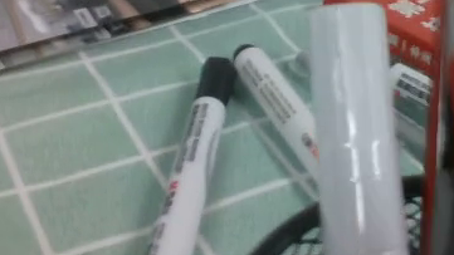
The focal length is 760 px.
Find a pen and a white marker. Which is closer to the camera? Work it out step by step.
Pen: pixel (264, 81), depth ≈ 33.9 cm
White marker: pixel (365, 238), depth ≈ 12.5 cm
Compare the depths: 12.5 < 33.9
Answer: white marker
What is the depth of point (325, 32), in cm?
13.1
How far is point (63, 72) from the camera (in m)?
0.360
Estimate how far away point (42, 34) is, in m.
0.366
